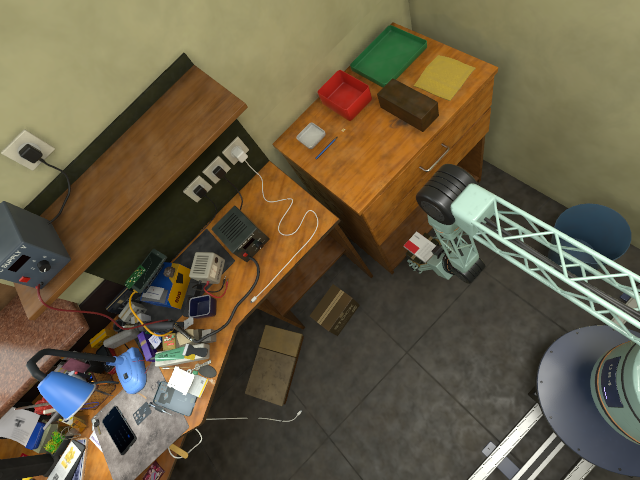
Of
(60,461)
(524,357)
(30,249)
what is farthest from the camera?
(524,357)

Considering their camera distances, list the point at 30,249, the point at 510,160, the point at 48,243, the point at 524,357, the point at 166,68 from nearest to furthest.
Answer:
the point at 30,249 → the point at 48,243 → the point at 166,68 → the point at 524,357 → the point at 510,160

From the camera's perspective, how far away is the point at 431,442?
170.1 cm

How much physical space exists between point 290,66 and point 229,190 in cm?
52.4

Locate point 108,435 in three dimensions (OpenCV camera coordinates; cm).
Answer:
(-74.7, 69.0, 136.3)

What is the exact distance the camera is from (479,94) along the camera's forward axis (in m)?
1.396

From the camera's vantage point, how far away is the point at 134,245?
55.27 inches

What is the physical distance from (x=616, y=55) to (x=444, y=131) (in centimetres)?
51.5

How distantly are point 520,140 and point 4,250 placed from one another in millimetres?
1913

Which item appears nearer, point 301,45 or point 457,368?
point 301,45

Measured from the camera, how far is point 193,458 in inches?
79.33

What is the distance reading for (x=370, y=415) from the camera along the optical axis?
1820 mm

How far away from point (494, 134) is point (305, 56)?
1.014 meters

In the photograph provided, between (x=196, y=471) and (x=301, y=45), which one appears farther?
(x=196, y=471)

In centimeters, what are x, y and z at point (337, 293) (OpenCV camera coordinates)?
(8.7, 26.7, 192.7)

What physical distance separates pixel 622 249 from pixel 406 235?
0.900m

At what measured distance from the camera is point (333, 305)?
1911 millimetres

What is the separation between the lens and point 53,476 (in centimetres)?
135.3

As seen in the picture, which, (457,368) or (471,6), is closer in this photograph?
(471,6)

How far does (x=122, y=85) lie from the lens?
1.062 meters

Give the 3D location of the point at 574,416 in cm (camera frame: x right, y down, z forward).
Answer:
(90.1, 62.5, 136.7)

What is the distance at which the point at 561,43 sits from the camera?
1.229 meters

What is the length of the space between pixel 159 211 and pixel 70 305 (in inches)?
18.10
